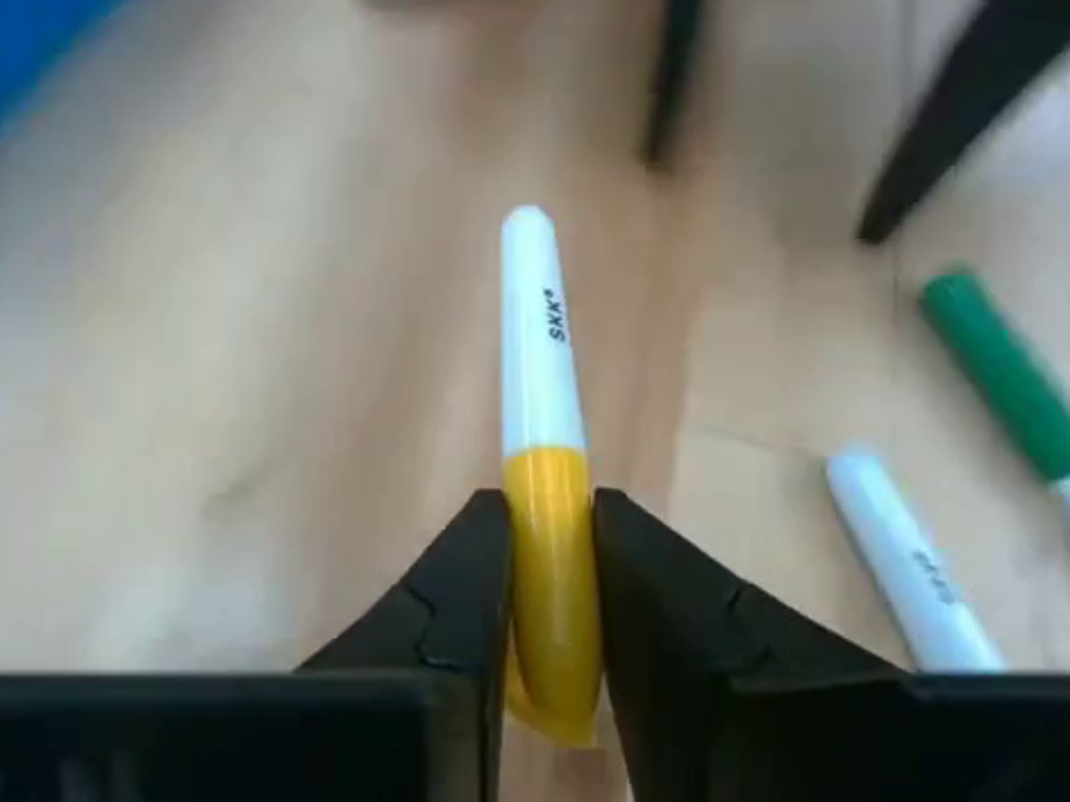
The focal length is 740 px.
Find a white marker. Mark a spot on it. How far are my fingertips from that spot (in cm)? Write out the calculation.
Where the fingertips would meet: pixel (554, 528), depth ≈ 11.0 cm
White marker: pixel (943, 632), depth ≈ 12.6 cm
Ahead = object depth - fingertip depth = 12.6 - 11.0 = 1.6 cm
Right of the fingertips ≈ 6.9 cm
Down from the fingertips ≈ 2.1 cm
Straight-line distance = √(ahead² + right² + down²) = √(1.6² + 6.9² + 2.1²) = 7.4 cm
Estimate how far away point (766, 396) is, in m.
0.149
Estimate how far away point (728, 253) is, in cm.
16.0
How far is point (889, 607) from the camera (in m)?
0.137
